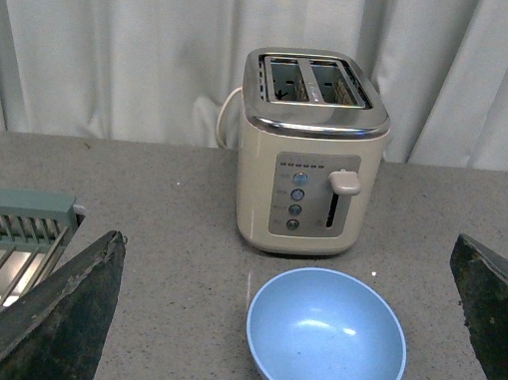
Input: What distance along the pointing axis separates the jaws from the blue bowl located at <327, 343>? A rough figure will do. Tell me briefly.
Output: Something like 7 inches.
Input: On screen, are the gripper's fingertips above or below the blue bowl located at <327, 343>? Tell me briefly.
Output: The gripper's fingertips appear above the blue bowl located at <327, 343> in the picture.
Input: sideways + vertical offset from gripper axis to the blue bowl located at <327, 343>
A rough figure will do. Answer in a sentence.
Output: Move 3 inches right and 11 inches down.
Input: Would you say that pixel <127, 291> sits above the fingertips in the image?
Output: No.
